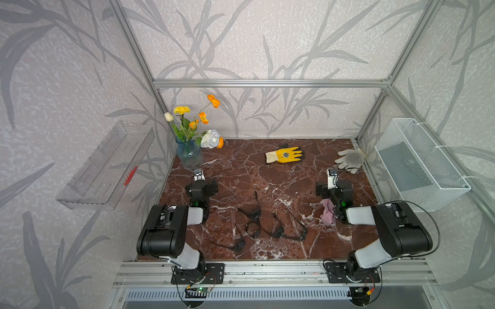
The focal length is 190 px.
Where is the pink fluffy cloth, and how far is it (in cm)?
(328, 216), 84.8 cm
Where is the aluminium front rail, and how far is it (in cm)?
(307, 274), 76.1 cm
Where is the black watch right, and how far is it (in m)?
(303, 237), 0.803 m
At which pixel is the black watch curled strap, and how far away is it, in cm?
(254, 229), 86.8 cm
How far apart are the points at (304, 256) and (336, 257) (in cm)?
13.6
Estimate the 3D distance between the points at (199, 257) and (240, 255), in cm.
19.8
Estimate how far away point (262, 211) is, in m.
0.924
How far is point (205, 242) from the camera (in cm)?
83.1
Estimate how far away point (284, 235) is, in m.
0.844
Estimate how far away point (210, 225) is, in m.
0.880
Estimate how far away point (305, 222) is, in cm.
88.8
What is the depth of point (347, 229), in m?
0.868
